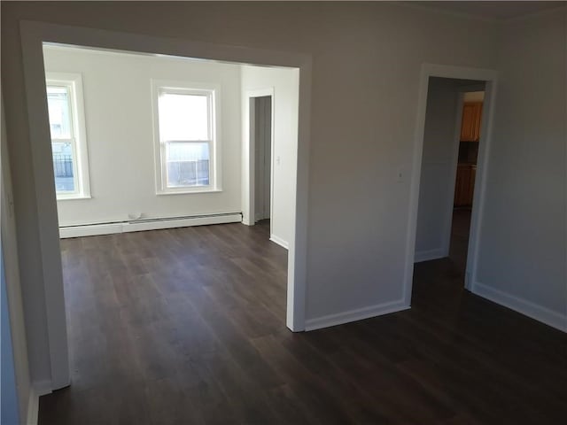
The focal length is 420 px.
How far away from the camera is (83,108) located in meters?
5.61

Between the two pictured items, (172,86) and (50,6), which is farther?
(172,86)

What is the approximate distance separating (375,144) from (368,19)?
920 mm

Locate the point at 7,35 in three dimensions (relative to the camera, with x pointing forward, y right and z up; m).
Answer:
(2.09, -1.39, 0.89)

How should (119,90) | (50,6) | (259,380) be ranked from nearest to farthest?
(50,6)
(259,380)
(119,90)

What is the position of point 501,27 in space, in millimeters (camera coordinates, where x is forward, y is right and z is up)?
(3637, 1911, 1624)

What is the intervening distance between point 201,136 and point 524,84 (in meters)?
4.44

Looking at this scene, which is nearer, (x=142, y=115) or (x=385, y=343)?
(x=385, y=343)

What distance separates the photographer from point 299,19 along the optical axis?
9.30 feet

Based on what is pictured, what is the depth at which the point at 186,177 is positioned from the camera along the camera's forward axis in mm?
6527

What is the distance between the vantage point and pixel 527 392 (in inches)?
102

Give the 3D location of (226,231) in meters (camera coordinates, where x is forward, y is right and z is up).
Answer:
(6.28, -0.86, -0.29)

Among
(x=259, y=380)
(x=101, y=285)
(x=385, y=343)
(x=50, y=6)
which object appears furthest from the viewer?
(x=101, y=285)

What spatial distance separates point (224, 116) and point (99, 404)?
4.86 m

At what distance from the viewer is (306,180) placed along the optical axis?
10.0 feet

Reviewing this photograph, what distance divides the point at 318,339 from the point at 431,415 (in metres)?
1.01

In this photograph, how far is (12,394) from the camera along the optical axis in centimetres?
178

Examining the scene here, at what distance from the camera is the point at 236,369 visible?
276 centimetres

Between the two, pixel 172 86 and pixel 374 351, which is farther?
pixel 172 86

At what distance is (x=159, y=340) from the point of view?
3100 millimetres

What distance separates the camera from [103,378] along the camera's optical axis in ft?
8.63

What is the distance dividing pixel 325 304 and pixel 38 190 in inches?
85.7

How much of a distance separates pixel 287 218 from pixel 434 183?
6.16 feet
